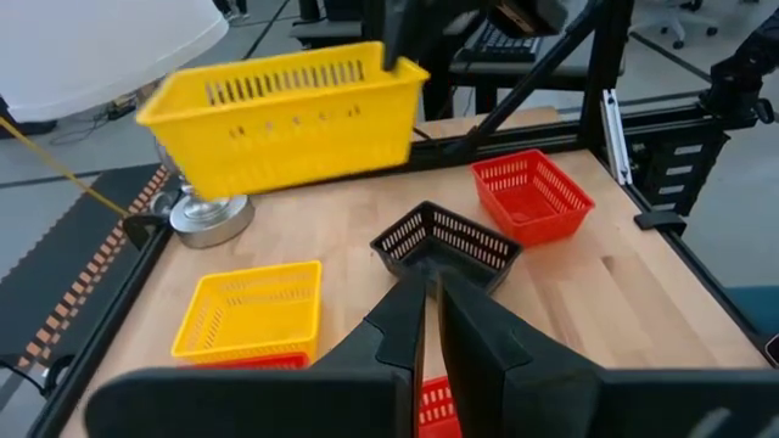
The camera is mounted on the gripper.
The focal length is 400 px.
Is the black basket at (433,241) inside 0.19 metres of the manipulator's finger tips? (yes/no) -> no
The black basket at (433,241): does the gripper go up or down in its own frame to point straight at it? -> down
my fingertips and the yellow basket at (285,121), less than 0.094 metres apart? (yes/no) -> no
